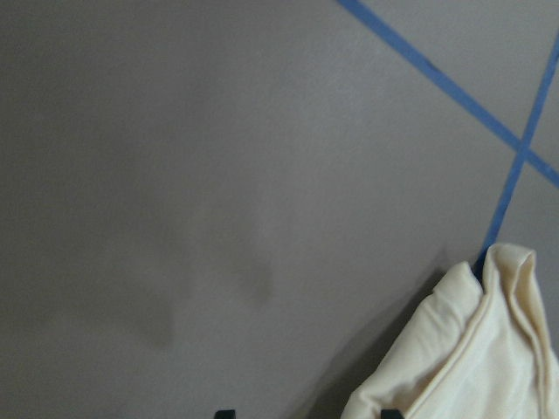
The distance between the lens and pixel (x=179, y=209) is 19.1 cm.
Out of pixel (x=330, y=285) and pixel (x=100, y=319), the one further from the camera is pixel (x=330, y=285).
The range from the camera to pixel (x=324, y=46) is 21.9 cm.
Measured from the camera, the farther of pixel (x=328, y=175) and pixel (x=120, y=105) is pixel (x=328, y=175).
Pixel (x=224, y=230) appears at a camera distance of 19.8 cm.
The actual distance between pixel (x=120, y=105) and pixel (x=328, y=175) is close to 10.9 cm.
